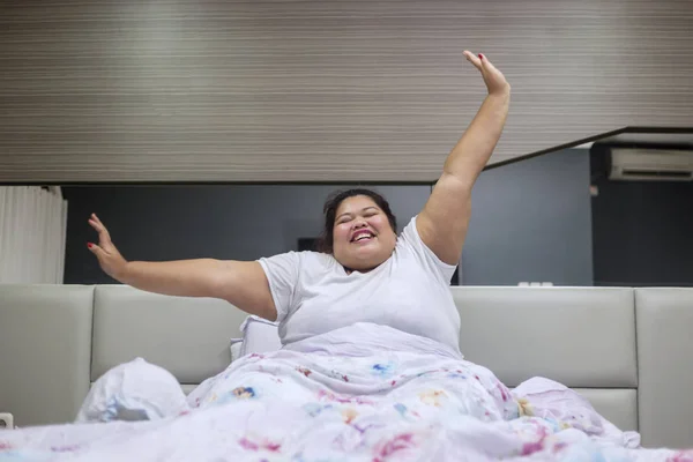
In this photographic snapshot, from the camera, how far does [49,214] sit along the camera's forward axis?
2604mm

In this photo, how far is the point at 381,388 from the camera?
1397 mm

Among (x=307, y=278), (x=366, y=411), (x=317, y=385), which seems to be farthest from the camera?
(x=307, y=278)

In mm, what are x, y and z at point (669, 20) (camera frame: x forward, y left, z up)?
(2623, -1211, 791)

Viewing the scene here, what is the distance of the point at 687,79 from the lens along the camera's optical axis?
2590 mm

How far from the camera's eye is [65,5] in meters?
2.70

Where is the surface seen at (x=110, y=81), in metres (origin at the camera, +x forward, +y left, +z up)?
(2.67, 0.90, 0.57)

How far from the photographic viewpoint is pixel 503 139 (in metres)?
2.58

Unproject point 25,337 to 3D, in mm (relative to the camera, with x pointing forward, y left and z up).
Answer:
(2461, 1128, -376)

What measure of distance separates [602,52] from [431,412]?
1.92 meters

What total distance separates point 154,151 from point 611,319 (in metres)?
1.75

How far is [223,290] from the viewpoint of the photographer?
1831 mm

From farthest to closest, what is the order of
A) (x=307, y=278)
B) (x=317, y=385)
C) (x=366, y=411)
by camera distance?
1. (x=307, y=278)
2. (x=317, y=385)
3. (x=366, y=411)

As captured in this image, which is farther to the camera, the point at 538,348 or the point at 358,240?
the point at 538,348

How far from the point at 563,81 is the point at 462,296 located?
0.90 metres

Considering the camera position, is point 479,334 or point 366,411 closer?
point 366,411

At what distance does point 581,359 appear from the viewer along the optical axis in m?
2.37

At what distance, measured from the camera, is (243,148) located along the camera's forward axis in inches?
103

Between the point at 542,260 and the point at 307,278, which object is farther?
the point at 542,260

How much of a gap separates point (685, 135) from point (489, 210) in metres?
0.78

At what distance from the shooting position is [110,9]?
8.90ft

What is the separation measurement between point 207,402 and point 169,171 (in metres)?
1.47

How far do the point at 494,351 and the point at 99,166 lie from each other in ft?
5.23
